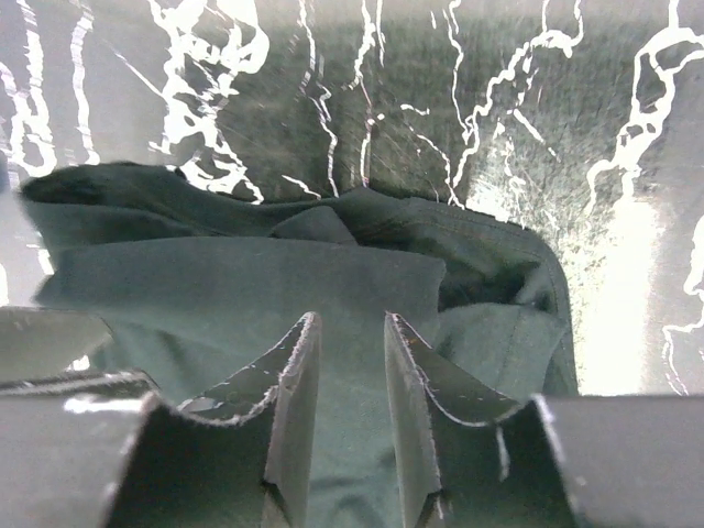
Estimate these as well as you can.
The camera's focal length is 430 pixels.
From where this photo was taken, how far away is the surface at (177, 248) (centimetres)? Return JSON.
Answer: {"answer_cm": 19.7}
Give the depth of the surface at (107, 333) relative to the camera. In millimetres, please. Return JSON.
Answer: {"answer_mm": 175}
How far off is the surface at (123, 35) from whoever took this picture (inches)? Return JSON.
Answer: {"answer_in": 8.7}
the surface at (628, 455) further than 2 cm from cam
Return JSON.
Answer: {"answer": true}
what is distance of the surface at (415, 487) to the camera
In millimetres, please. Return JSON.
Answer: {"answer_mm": 79}
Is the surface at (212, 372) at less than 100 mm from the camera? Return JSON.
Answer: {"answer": false}
